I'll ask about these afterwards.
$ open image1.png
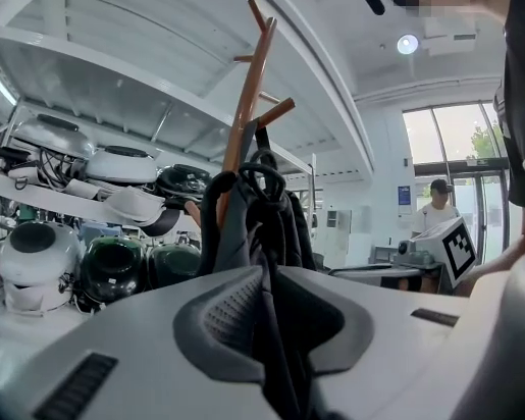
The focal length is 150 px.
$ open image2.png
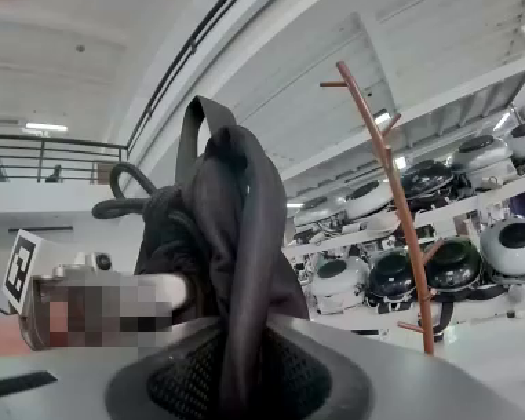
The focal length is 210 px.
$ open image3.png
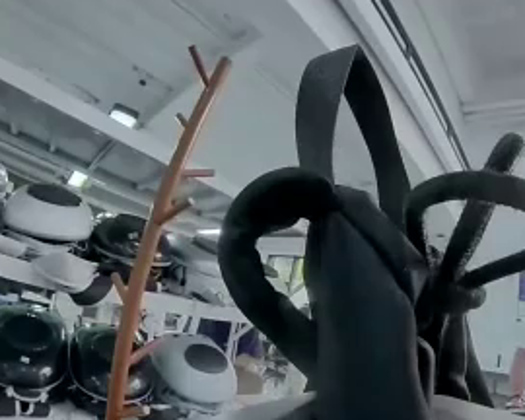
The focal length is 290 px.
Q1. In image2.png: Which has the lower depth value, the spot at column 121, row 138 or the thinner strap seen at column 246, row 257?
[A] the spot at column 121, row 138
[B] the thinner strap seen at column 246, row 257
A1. B

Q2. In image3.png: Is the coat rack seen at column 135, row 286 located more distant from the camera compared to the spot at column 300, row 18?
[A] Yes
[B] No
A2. B

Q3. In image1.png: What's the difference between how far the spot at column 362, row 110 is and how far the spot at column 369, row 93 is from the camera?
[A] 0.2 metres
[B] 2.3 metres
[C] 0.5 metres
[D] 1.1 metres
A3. C

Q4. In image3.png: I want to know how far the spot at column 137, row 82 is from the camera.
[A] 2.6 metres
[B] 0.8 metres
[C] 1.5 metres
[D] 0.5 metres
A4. A

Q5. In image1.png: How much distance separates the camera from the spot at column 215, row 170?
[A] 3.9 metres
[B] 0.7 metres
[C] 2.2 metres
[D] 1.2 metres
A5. D

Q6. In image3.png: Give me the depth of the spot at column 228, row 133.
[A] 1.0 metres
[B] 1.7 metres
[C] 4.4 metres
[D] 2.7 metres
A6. D

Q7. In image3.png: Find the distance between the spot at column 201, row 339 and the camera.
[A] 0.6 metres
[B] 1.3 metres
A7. B

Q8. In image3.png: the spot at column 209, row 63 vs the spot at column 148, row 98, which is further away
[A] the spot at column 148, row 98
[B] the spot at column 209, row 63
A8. A

